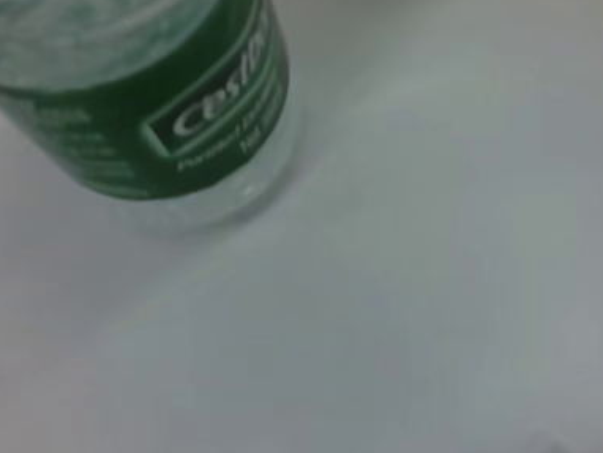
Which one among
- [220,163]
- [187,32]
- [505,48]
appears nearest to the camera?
[187,32]

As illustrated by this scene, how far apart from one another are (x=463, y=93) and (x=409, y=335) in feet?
0.210

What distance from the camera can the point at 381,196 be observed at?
233 millimetres

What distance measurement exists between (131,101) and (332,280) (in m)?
0.076

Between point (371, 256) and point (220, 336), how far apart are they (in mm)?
40

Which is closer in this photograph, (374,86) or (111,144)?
(111,144)

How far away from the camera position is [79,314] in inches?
9.22

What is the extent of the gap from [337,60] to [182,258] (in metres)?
0.065

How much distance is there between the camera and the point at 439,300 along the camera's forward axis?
0.222 m

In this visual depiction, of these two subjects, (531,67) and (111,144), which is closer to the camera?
(111,144)

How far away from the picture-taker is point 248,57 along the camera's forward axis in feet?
0.607

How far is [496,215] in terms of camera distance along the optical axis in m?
0.227

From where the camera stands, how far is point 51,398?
0.228m

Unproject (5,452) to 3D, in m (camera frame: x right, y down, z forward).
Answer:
(-0.067, 0.051, 0.225)

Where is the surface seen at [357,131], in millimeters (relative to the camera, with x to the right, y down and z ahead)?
(14, -24, 240)

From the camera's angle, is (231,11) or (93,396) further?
(93,396)

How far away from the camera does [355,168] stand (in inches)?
9.33

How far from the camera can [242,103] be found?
19.2 centimetres

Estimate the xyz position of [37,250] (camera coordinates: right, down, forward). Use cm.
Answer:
(-6.4, 0.6, 24.2)

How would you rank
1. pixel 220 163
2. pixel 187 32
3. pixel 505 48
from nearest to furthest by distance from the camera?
pixel 187 32, pixel 220 163, pixel 505 48

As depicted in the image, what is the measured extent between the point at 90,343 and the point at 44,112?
0.249 ft

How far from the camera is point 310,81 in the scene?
0.811 feet
